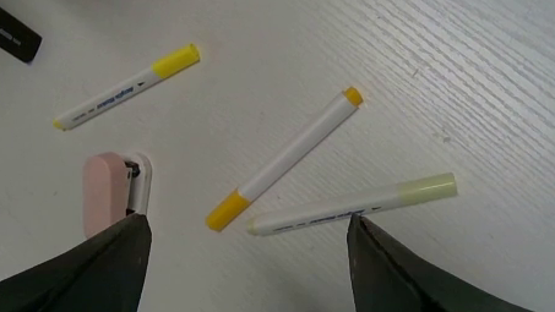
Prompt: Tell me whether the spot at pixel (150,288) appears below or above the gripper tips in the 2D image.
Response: Below.

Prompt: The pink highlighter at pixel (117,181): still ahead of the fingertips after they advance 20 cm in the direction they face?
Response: No.

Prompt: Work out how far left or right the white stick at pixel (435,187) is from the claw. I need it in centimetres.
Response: 9.6 cm right.

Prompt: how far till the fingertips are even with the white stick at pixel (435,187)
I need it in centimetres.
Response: About 7.6 cm.

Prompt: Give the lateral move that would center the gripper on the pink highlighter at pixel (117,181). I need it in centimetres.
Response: 8.8 cm left.

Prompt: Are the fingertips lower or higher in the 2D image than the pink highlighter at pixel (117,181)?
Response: Lower.

